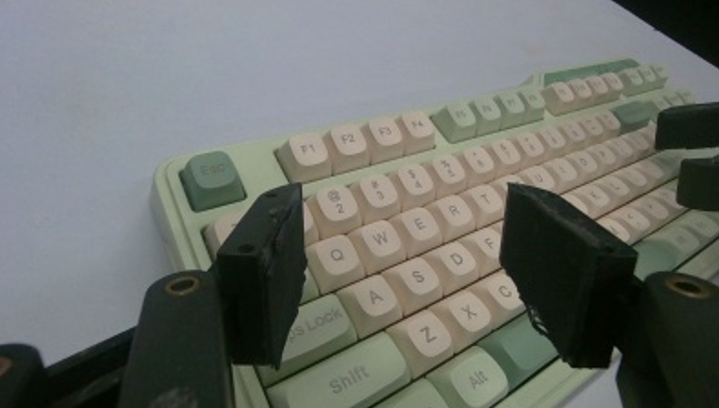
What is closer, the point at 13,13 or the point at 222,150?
the point at 222,150

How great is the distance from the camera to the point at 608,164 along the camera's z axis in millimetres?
213

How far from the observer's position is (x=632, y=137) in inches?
9.29

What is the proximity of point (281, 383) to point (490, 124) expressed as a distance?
160 millimetres

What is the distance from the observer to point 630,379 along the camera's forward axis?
0.210ft

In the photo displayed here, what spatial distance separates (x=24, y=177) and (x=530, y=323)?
21.2 centimetres

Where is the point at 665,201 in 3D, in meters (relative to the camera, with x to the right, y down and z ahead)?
(0.161, -0.001, 0.204)

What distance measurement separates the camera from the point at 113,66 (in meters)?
0.222

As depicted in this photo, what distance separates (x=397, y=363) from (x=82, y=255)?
12.5 centimetres

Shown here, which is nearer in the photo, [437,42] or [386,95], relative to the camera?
[386,95]

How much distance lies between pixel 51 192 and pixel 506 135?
215 millimetres

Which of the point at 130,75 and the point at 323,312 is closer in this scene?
the point at 323,312

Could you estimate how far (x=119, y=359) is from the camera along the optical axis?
0.065 m

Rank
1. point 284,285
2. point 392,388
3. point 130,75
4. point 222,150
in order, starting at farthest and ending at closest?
point 130,75, point 222,150, point 392,388, point 284,285

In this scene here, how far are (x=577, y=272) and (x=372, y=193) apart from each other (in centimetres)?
9.2

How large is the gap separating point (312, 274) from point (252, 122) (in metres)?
0.117

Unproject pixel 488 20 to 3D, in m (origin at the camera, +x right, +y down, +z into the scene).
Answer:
(0.124, -0.176, 0.378)

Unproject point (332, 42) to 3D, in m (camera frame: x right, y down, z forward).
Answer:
(-0.020, -0.118, 0.289)

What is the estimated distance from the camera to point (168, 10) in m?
0.270

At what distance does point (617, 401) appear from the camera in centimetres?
15.9

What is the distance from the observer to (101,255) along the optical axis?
15.3cm

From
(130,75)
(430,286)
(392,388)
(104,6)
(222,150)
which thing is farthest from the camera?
(104,6)

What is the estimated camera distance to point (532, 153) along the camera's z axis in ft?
0.648
